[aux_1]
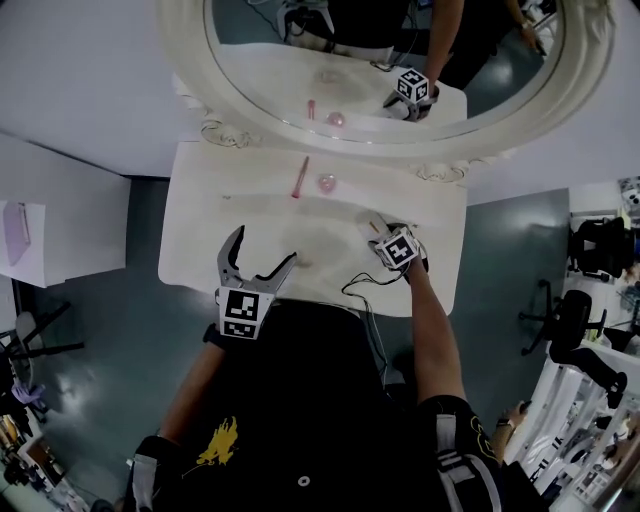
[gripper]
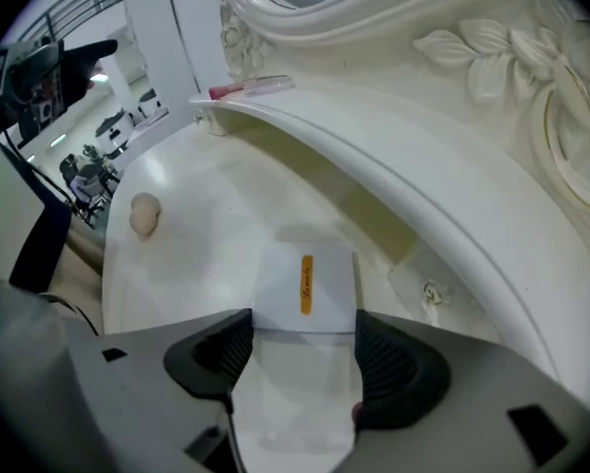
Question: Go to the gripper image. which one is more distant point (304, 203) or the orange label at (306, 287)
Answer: That would be point (304, 203).

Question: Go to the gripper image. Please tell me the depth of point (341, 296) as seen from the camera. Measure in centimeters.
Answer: I'd say 10.0 centimetres.

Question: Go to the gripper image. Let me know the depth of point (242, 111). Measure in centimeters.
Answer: It's about 13.7 centimetres away.

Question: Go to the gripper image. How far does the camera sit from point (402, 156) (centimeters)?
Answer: 5.4 centimetres.

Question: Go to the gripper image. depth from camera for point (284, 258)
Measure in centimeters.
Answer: 11.5 centimetres, roughly.

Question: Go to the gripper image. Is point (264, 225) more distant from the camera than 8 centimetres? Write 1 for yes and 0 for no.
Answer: 1

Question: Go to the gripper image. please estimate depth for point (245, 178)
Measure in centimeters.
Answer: That's 20.4 centimetres.

